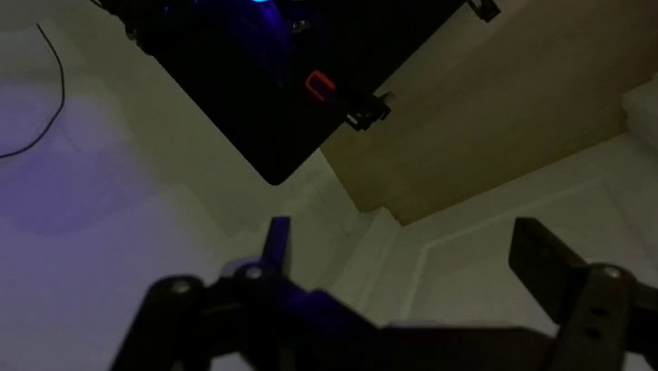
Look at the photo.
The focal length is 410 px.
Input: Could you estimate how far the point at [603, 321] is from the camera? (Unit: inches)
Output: ~3.5 inches.
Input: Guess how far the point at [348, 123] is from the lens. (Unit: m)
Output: ~0.644 meters.
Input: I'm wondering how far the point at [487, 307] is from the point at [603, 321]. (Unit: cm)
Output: ~88.6 centimeters.
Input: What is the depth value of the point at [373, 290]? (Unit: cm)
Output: ~126.4 centimeters.
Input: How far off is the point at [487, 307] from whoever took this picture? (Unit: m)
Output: ~0.894 meters.
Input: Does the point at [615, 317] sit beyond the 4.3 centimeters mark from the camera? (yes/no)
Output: Yes.
